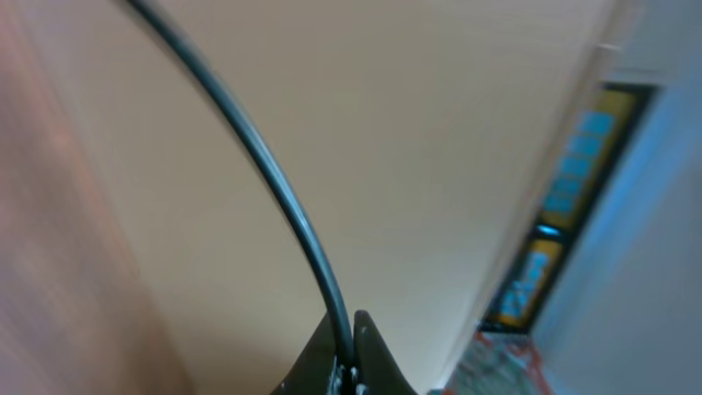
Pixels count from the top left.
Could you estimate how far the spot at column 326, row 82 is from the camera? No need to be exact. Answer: approximately 0.49 metres
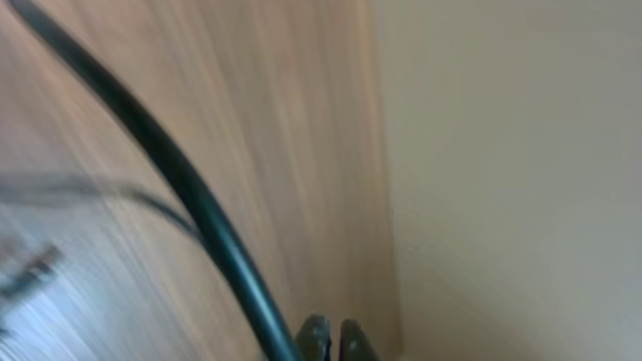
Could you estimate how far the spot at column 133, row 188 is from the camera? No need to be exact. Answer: approximately 0.43 metres
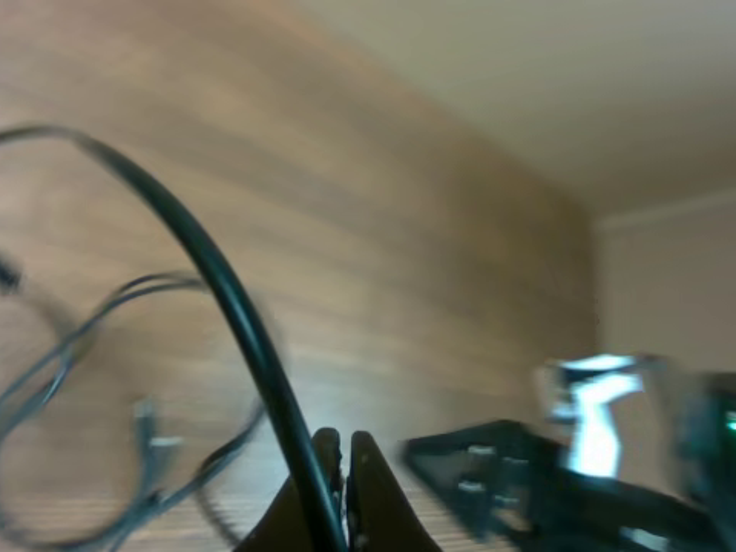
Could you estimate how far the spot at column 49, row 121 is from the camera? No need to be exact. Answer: approximately 0.37 metres
